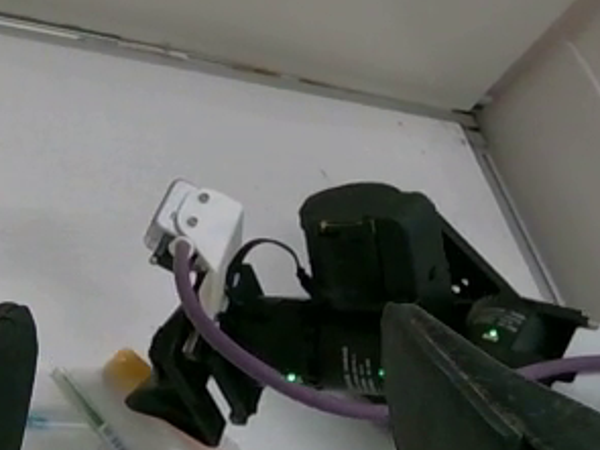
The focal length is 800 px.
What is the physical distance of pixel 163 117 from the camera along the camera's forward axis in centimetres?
76.2

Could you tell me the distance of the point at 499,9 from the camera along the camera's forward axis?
94.9 cm

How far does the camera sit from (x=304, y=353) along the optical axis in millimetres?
460

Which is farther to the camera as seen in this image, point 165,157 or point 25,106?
point 165,157

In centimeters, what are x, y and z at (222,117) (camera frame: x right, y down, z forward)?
(-8.0, -10.9, 80.9)

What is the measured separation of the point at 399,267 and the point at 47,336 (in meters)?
0.280

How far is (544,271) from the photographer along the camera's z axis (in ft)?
3.205

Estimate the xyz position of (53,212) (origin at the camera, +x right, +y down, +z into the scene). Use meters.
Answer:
(-0.199, -0.010, 0.629)

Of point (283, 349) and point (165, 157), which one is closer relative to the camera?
point (283, 349)

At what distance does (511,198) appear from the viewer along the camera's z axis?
102.7cm

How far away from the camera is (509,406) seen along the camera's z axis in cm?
9.5

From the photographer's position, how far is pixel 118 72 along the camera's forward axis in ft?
2.509

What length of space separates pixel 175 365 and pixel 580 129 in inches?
27.81

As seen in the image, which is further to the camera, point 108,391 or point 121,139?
point 121,139

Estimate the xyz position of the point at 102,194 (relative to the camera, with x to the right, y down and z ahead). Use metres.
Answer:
(-0.168, -0.026, 0.668)

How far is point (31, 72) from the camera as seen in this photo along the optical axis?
70.4 centimetres

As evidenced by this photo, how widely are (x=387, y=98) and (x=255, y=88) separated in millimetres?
206

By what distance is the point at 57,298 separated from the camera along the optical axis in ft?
1.928

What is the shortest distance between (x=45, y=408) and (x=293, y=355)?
19.1 centimetres

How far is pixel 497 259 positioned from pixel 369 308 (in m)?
0.514

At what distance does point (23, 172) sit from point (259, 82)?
1.047 feet

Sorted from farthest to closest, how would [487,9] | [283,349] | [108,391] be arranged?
1. [487,9]
2. [108,391]
3. [283,349]

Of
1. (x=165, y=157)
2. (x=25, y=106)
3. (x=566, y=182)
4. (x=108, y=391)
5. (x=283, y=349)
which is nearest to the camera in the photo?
(x=283, y=349)
